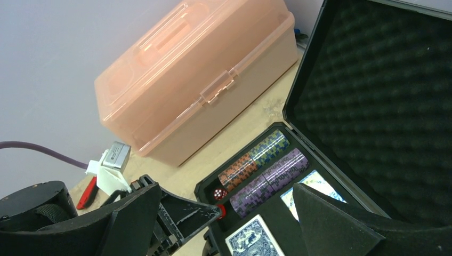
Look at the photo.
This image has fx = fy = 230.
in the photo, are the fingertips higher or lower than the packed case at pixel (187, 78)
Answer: Lower
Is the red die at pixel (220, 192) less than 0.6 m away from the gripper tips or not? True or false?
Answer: True
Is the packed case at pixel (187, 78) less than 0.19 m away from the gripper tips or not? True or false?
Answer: False
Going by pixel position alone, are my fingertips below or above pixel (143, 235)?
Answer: Above
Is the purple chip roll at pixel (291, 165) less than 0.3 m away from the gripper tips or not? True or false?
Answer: True
